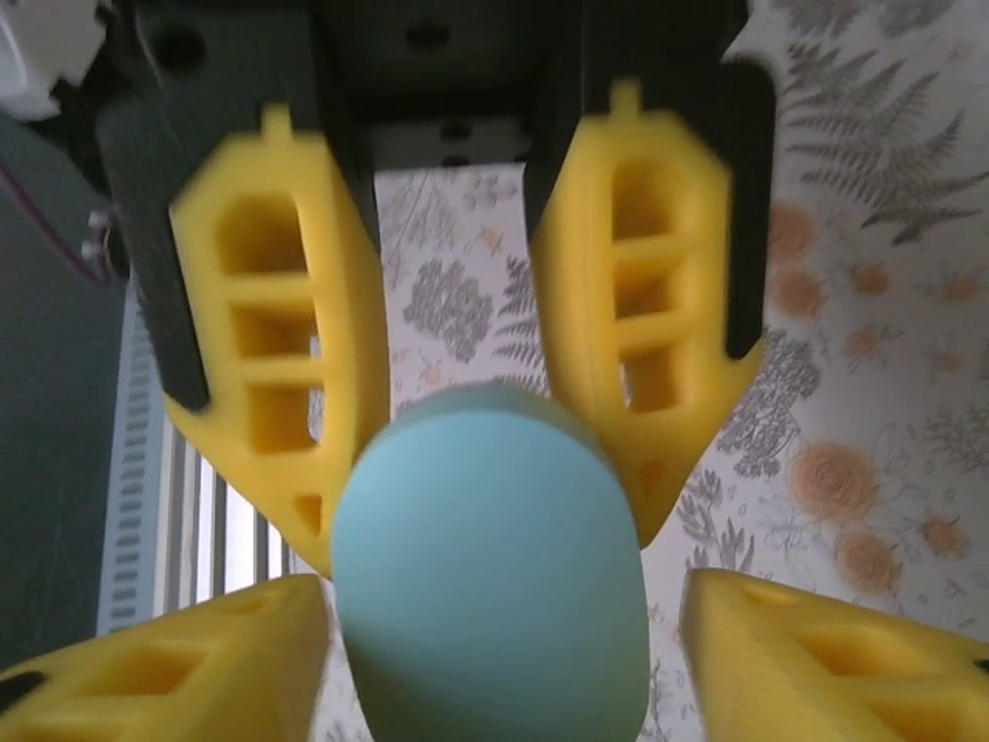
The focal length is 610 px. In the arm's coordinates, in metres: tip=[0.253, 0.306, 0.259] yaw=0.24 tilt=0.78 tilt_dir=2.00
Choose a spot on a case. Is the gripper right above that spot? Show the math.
Case: at (487, 574)
Going straight down, the gripper lands at: (506, 600)
Gap right in the picture ≈ 0.001 m
Gap up in the picture ≈ 0.004 m
Picture right, in the arm's axes = (cos(yaw), sin(yaw)) = (cos(0.24), sin(0.24)) = (0.971, 0.238)
Picture up, in the arm's axes = (-sin(yaw), cos(yaw)) = (-0.238, 0.971)
Move = gap right · picture right + gap up · picture up = 0.001 · (0.971, 0.238) + 0.004 · (-0.238, 0.971) = (0.000, 0.004) m
Target = tip + move = (0.253, 0.306) + (0.000, 0.004) = (0.253, 0.310) m
Distance to move = √(0.000² + 0.004²) = 0.004 m
Lined up (within 0.02 m)? 0.004 < 0.02, so yes
